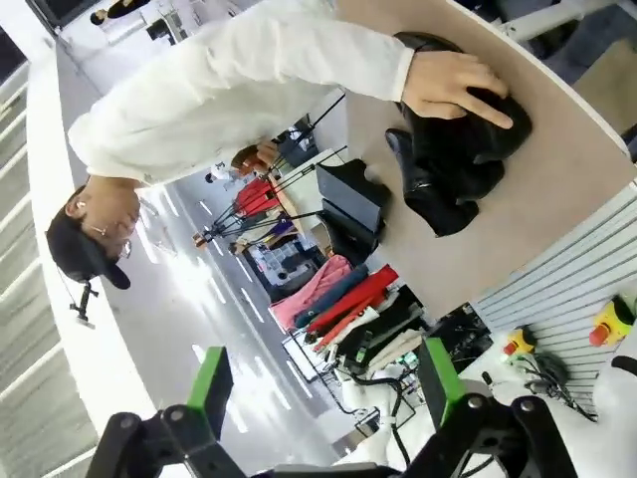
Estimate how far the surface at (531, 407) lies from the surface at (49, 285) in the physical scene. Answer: Best guess: 3.54m.
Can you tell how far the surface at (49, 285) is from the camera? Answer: Its depth is about 2.60m.
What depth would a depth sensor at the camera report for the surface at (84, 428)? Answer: That's 2.39m.
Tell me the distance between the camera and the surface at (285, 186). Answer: It's roughly 3.85m from the lens.
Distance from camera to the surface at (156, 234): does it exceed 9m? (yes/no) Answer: no
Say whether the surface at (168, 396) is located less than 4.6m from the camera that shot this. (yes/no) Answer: yes
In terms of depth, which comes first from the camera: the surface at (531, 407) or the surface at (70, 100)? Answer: The closer one is the surface at (531, 407).
